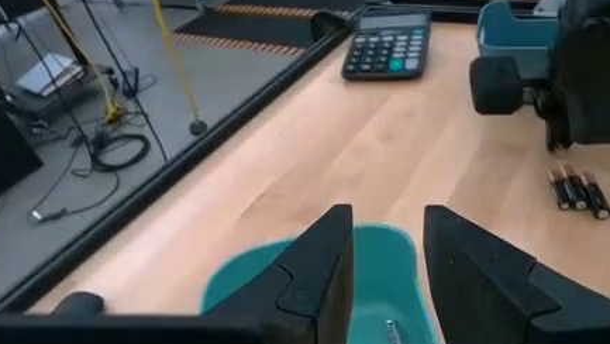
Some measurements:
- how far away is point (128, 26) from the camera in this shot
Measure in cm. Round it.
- About 404 cm
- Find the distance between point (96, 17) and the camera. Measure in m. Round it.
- About 4.30 m
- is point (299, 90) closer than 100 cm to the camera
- Yes
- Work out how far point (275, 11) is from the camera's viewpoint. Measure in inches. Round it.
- About 140 in
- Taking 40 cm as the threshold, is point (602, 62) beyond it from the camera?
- No
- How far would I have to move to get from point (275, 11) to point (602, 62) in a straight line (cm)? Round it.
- About 353 cm
